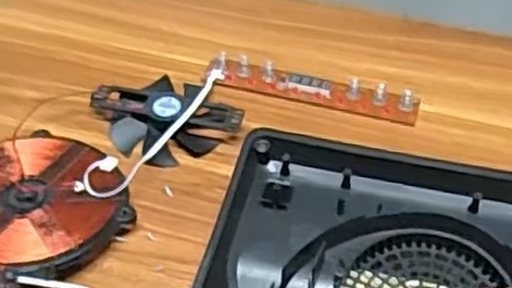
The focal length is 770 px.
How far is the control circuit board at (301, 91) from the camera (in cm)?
73.6
